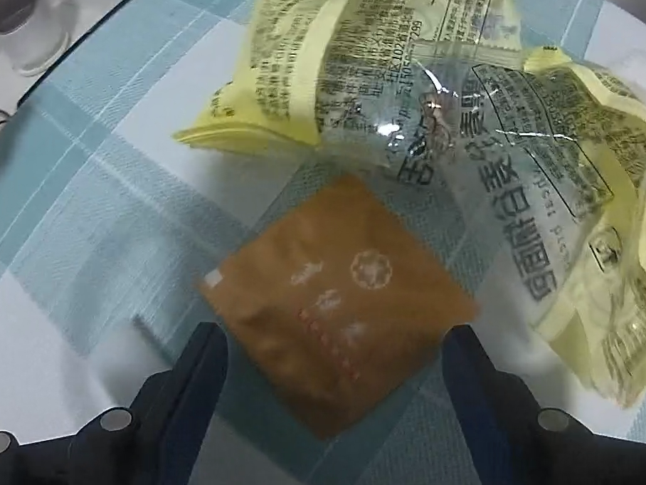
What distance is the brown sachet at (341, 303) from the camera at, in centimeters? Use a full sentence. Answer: In this image, the depth of the brown sachet at (341, 303) is roughly 12 centimeters.
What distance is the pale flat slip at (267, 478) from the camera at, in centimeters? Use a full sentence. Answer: In this image, the depth of the pale flat slip at (267, 478) is roughly 10 centimeters.
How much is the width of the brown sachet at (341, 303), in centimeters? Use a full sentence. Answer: The breadth of the brown sachet at (341, 303) is about 6 centimeters.
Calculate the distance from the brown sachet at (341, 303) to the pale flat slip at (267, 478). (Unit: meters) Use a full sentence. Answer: Measured in 3D, the distance from the brown sachet at (341, 303) to the pale flat slip at (267, 478) is 0.06 meters.
